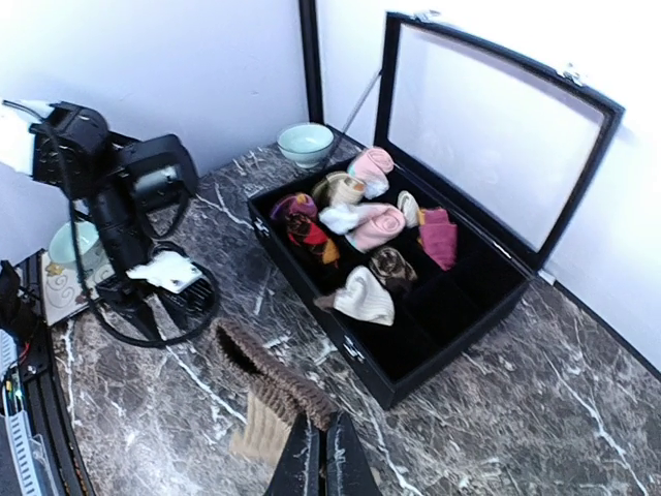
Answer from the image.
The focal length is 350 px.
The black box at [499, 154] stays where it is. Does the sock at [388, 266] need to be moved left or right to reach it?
Right
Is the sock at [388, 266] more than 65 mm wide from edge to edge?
No
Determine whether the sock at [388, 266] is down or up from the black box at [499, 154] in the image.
Down
